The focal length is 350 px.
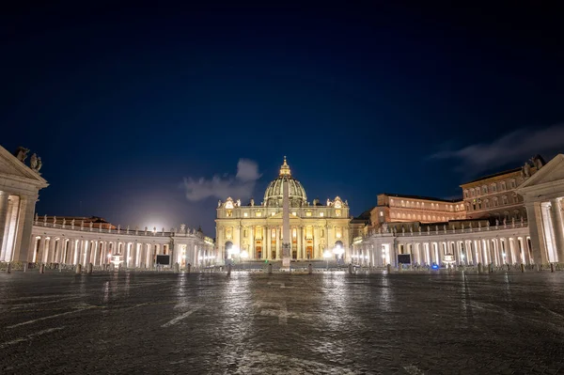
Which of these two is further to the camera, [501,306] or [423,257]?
[423,257]

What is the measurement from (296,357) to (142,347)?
2.38m

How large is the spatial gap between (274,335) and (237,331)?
79cm

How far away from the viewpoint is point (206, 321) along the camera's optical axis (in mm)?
7637

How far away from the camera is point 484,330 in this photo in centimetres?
659

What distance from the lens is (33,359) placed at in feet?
15.2

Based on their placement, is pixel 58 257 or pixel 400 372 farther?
pixel 58 257

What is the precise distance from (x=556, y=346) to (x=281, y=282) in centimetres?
1914

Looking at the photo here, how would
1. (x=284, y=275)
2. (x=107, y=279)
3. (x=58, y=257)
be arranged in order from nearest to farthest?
(x=107, y=279)
(x=284, y=275)
(x=58, y=257)

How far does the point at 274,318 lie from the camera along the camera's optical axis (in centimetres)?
815

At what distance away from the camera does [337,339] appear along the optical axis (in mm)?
5898

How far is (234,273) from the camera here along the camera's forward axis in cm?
4219

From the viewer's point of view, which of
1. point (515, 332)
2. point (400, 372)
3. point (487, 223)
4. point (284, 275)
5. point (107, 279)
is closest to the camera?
point (400, 372)

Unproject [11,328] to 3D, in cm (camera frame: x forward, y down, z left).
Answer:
(666, 266, 510)

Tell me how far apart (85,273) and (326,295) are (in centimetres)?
3159

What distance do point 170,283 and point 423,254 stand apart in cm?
6430

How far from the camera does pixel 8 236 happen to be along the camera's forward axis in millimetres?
38969

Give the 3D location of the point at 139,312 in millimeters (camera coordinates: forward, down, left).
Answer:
(9023, 3197, 3641)

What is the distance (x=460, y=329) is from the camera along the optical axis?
6703mm

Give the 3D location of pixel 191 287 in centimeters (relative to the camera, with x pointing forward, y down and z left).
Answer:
(1855, 524, 477)

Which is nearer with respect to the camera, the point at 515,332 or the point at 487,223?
the point at 515,332

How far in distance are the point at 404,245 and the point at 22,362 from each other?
79.3 metres

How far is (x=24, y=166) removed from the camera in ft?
129
